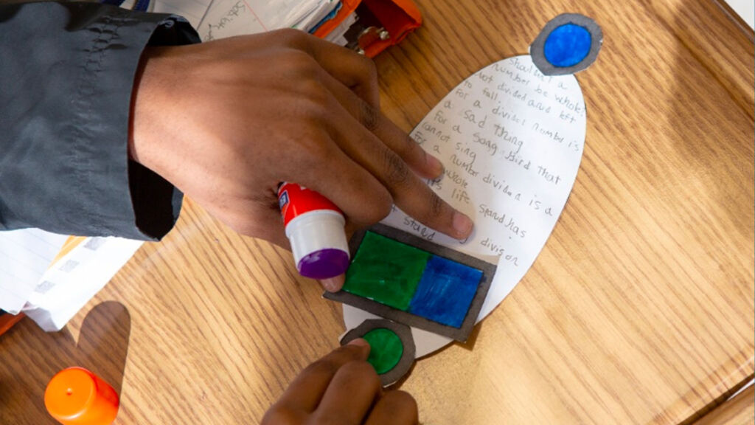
The camera is separated from the oval paper shape at <500, 171> by 462 mm.
Taking depth into account, the blue painted rectangle at <445, 291> and the glue stick at <313, 232> are 85 mm apart.
The width across the green painted rectangle at <385, 271> works out to 37 mm.
